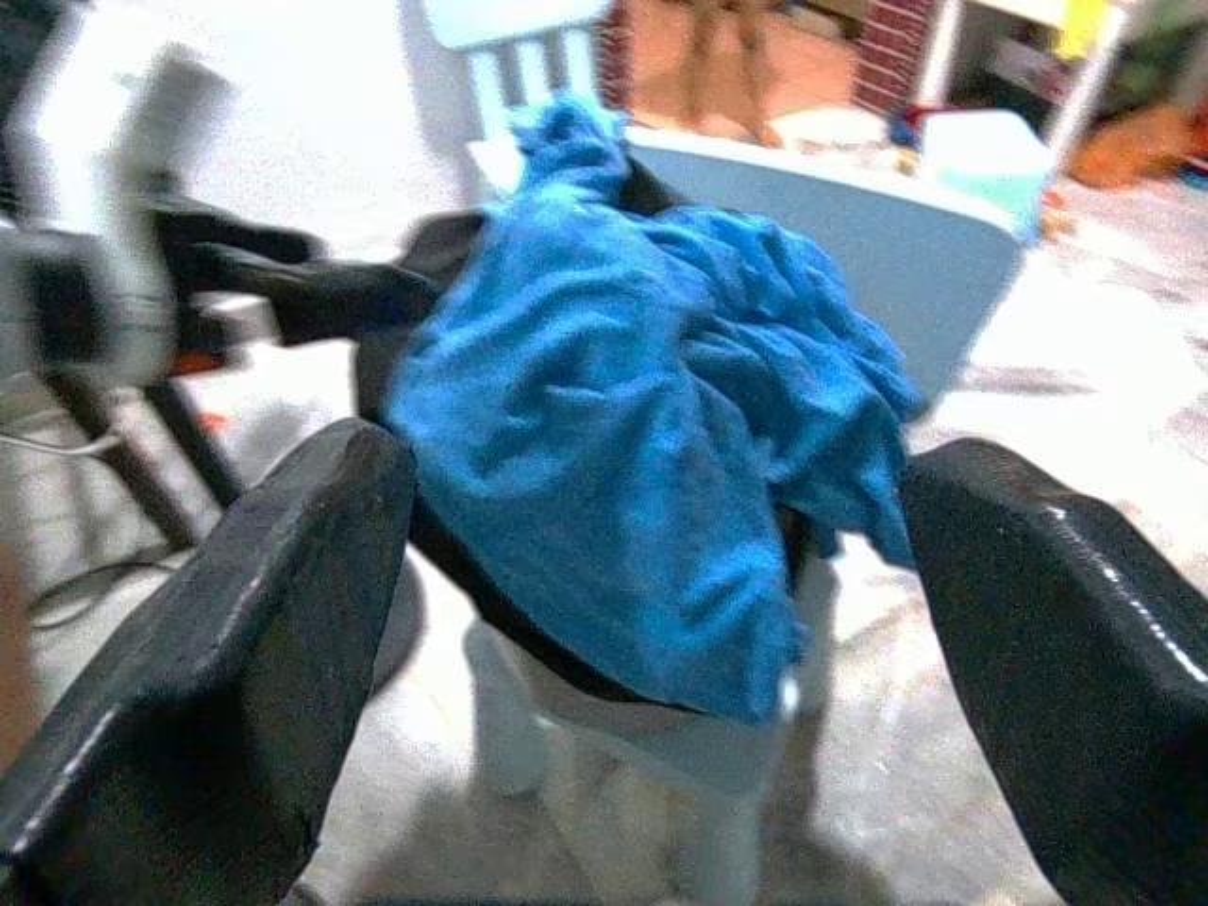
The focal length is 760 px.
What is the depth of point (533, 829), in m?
0.827
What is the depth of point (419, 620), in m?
0.965
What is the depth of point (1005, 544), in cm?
7.7
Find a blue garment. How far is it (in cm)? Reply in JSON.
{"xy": [627, 382], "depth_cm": 32.4}
